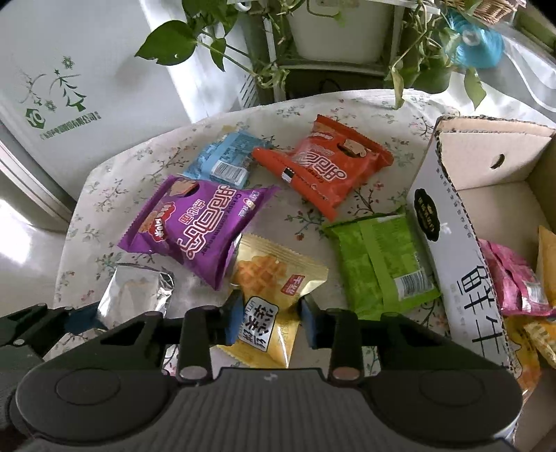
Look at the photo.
Input: The blue pack @ column 226, row 160 — depth?
Output: 23.8 cm
Input: Length of the straight line joining the blue pack @ column 226, row 160 and the orange pack @ column 326, row 170?
Output: 9.9 cm
Input: Find the distance between the yellow waffle snack pack @ column 271, row 306 and the camera.
Output: 13.3 cm
Input: What's the camera depth reading for the spot at column 387, row 227?
Output: 17.7 cm
